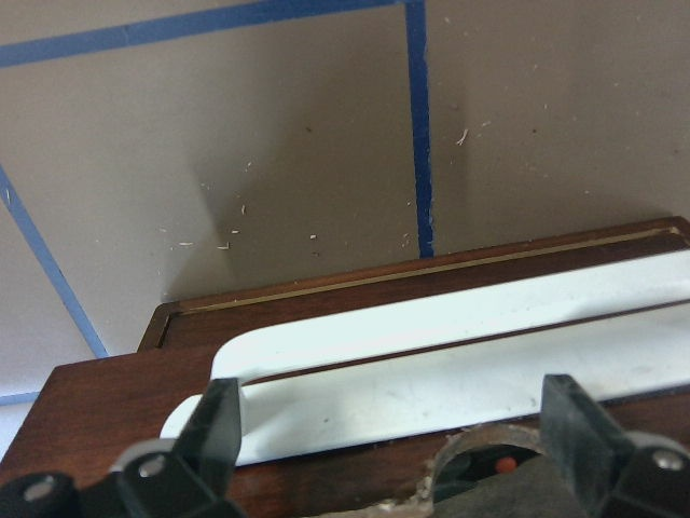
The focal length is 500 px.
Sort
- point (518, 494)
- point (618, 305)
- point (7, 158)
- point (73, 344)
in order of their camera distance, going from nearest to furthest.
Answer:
point (518, 494), point (618, 305), point (7, 158), point (73, 344)

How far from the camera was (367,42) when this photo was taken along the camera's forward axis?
0.831 ft

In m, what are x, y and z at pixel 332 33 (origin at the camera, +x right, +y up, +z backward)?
(-0.010, 0.111, -0.250)

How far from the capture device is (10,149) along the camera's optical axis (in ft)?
0.898

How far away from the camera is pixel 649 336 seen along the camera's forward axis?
195 mm

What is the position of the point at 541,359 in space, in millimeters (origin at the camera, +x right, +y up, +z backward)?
(72, -39, -193)

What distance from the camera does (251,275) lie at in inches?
13.02

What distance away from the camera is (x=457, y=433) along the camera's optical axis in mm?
179

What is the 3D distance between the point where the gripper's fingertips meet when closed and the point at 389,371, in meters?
0.040

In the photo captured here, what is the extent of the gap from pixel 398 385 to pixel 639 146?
21.5 centimetres

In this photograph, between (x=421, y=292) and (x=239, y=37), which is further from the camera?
(x=421, y=292)

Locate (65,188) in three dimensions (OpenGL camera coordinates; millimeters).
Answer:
(-165, 40, -288)

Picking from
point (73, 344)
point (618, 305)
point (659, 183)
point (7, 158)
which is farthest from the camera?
point (73, 344)

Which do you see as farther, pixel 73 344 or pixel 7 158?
pixel 73 344

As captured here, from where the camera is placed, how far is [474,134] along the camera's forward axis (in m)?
0.285

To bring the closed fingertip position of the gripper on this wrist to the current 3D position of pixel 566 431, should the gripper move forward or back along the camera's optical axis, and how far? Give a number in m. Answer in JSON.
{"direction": "back", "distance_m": 0.034}

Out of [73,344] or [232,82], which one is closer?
[232,82]

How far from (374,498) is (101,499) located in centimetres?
10.0

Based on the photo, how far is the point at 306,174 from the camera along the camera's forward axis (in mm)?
292

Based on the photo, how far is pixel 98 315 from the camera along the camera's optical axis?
0.343 metres

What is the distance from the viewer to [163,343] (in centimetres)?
30.5

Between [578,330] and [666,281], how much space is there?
0.128 feet

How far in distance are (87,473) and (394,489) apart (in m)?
0.119

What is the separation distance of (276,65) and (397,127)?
7.2 cm

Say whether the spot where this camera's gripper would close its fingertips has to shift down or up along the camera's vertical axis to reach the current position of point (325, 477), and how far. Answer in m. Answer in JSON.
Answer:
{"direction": "down", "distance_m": 0.039}

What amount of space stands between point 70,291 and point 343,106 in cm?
21.6

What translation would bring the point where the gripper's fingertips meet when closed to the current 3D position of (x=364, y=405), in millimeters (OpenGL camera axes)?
(-7, -17, -30)
